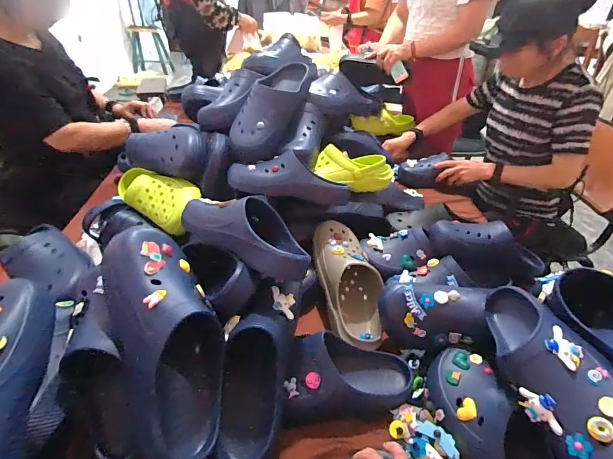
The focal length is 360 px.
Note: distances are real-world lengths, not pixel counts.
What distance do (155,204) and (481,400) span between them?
0.724 metres

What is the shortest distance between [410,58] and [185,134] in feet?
3.055

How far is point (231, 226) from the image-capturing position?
1.871ft

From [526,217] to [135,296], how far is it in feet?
3.718

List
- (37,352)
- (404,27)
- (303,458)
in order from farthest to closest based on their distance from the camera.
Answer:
(404,27), (303,458), (37,352)

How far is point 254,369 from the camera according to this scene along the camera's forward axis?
51.3 centimetres

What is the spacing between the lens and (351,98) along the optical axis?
993 mm

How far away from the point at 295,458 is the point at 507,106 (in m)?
1.140

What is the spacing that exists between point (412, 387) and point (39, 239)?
795mm

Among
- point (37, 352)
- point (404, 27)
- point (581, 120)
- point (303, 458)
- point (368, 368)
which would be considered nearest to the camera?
point (37, 352)

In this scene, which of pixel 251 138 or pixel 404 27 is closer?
pixel 251 138

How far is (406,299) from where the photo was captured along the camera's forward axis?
24.58 inches

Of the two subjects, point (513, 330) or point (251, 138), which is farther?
point (251, 138)

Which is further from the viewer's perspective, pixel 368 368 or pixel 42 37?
pixel 42 37

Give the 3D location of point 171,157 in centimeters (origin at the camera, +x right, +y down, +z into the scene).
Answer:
(-30.2, -16.3, 81.6)

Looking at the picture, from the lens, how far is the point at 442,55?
4.266 feet

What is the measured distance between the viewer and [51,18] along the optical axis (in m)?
1.178

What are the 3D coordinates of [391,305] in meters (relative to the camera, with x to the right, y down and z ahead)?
(0.151, 0.135, 0.628)

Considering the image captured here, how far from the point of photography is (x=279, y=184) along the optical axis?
89.4 centimetres

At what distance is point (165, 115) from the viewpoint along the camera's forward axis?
5.068ft

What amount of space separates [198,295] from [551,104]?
1063mm

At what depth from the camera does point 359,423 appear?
55.7 cm

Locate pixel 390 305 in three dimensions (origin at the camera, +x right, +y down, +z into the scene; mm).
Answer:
(150, 134, 628)
